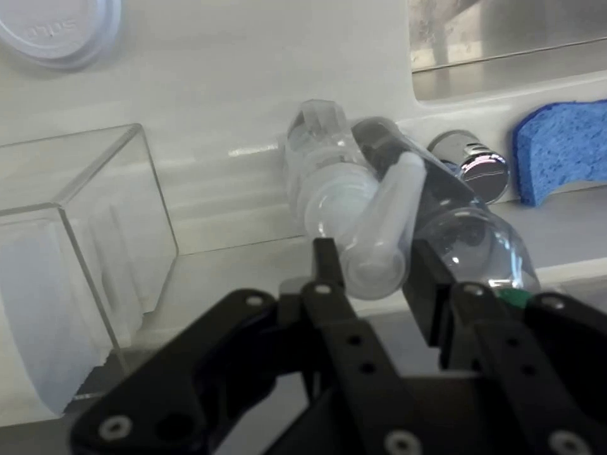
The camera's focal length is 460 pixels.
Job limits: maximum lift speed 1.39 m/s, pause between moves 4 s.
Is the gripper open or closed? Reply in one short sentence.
The gripper is partly open, with a gap between its black fingers.

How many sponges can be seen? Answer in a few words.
Just one sponge.

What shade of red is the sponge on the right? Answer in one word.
Blue

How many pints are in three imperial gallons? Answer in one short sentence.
There are 24 pints in three imperial gallons.

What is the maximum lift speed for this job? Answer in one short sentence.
The maximum lift speed is 1.39 m/s.

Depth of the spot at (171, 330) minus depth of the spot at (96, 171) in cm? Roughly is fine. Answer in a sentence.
The distance from the camera to the spot at (171, 330) exceeds that to the spot at (96, 171) by 5 cm.

